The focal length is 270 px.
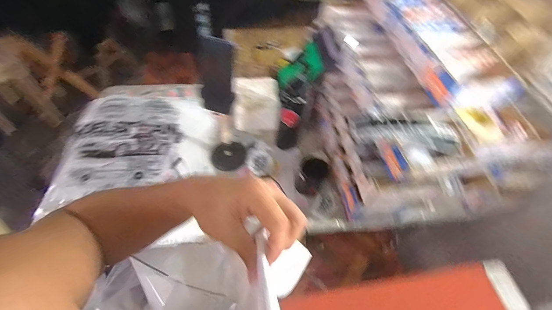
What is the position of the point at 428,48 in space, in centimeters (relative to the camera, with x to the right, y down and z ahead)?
(34.1, -23.9, 61.3)

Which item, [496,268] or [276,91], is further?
[276,91]

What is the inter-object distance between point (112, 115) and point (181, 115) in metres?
0.219

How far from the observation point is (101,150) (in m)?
0.841

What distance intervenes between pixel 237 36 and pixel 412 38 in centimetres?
88.2

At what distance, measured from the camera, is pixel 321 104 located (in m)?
0.819

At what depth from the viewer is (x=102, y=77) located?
1.966m

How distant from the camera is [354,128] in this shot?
1.846 ft

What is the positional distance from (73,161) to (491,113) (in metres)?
1.113

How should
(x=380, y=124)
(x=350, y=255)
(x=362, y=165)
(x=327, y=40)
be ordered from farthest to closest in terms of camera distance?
(x=350, y=255), (x=327, y=40), (x=362, y=165), (x=380, y=124)

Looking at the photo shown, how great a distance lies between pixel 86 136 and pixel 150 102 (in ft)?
0.750

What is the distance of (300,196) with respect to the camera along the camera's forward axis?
846 millimetres

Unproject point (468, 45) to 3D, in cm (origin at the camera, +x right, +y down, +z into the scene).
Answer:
(45.2, -25.7, 64.1)

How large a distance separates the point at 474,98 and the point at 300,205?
51.5cm

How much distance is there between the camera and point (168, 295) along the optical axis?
85.6 cm

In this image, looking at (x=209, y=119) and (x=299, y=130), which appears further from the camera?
(x=209, y=119)

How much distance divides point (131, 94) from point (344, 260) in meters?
1.307

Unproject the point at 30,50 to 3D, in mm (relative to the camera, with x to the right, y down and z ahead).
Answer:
(-1397, -594, 1555)

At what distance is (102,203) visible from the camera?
0.328m

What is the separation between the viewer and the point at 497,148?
2.058 ft

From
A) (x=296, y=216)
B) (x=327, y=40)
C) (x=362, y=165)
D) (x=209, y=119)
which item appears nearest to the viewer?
(x=296, y=216)

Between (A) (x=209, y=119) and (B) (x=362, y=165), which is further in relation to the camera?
(A) (x=209, y=119)

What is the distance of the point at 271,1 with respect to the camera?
5.073 ft
